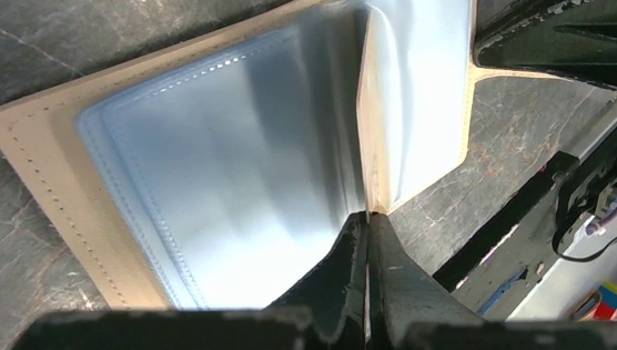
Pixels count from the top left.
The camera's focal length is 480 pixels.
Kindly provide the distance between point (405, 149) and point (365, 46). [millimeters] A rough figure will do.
53

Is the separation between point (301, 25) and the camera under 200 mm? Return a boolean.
true

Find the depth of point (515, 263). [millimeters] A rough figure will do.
348

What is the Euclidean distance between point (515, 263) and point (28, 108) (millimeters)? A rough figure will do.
331

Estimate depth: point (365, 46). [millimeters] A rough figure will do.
151

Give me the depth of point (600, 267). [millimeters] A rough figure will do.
542

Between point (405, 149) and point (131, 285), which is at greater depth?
point (405, 149)

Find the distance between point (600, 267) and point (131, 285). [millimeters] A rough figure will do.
572

